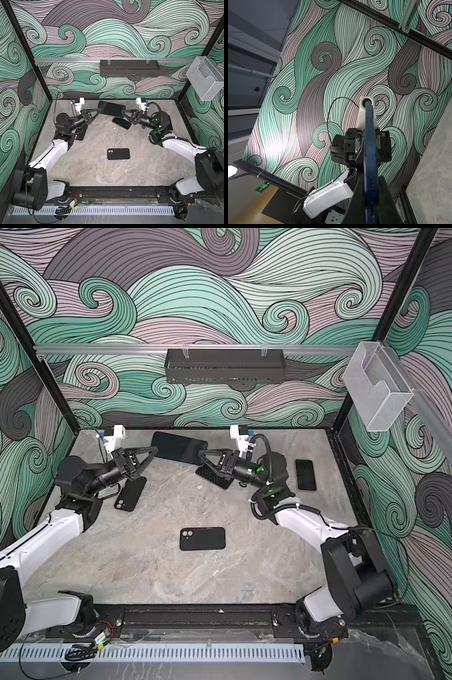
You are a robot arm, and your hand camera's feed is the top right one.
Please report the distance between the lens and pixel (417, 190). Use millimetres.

528

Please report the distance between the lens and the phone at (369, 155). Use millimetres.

76

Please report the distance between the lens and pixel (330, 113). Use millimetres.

764

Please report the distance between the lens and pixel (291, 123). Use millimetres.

828

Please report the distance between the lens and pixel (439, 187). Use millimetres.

402

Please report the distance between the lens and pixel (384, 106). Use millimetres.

681

